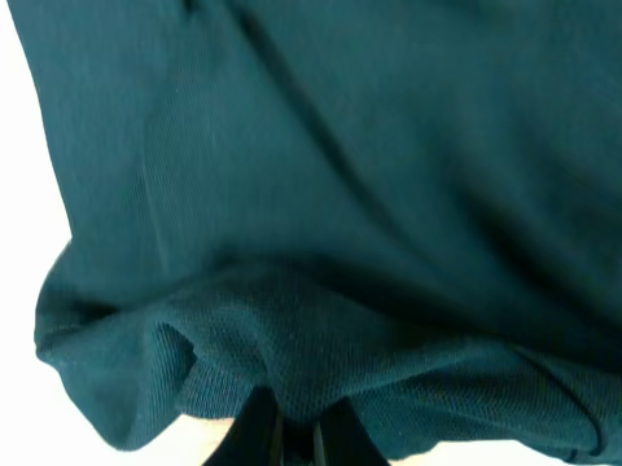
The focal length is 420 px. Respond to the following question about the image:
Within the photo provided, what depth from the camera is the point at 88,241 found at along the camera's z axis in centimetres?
16.0

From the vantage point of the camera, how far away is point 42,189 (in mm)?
158

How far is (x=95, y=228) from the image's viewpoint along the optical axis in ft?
0.520

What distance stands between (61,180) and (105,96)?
0.036 meters

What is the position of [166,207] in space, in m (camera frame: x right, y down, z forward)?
(-0.053, -0.009, 0.154)

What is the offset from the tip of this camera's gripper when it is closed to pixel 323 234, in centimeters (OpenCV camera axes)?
(0.7, -3.3, 6.1)

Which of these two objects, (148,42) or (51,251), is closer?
(148,42)

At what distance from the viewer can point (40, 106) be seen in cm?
14.7

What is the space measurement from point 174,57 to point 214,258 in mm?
73

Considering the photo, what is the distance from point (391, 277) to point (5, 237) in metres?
0.151

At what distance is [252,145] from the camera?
15.1cm

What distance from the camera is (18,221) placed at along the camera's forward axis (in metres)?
0.161

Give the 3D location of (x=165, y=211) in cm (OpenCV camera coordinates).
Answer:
(-5.4, -0.8, 15.4)

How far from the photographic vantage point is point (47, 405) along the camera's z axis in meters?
0.186

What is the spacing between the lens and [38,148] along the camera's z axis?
154 millimetres

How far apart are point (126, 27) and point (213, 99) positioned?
0.037 metres

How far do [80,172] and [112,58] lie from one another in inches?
1.67

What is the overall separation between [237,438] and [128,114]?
0.418 ft

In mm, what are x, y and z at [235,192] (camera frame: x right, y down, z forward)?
(-28, -15, 153)

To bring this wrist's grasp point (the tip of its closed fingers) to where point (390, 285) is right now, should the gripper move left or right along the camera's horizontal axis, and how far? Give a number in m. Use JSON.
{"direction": "right", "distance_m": 0.033}

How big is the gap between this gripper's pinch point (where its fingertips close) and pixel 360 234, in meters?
0.073

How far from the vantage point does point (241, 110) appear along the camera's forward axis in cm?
14.9

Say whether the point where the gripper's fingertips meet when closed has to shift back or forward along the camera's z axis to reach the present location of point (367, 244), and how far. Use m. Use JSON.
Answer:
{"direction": "forward", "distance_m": 0.062}
